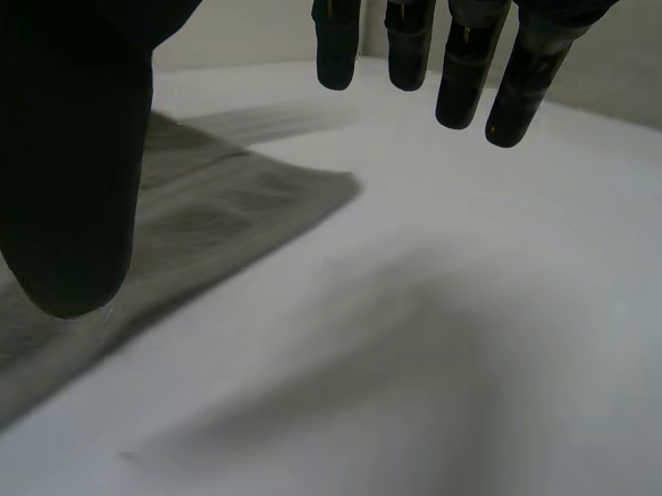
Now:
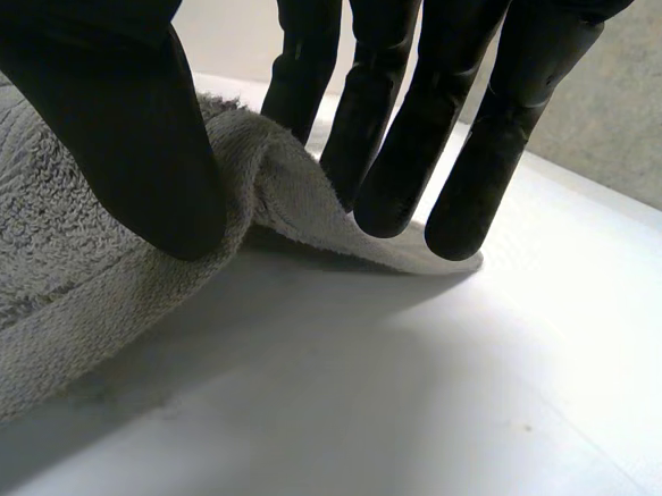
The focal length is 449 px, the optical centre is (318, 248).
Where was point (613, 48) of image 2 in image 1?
out of view
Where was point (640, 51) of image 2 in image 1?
out of view
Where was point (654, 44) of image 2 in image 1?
out of view
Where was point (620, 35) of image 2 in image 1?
out of view
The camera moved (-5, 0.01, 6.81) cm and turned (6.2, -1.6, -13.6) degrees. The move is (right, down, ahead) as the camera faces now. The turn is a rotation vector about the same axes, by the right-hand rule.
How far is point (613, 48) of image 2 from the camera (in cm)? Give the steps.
In image 1: out of view, so can't triangulate
Depth ≈ 61.7 cm
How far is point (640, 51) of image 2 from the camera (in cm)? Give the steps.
In image 1: out of view, so can't triangulate
Depth ≈ 59.1 cm
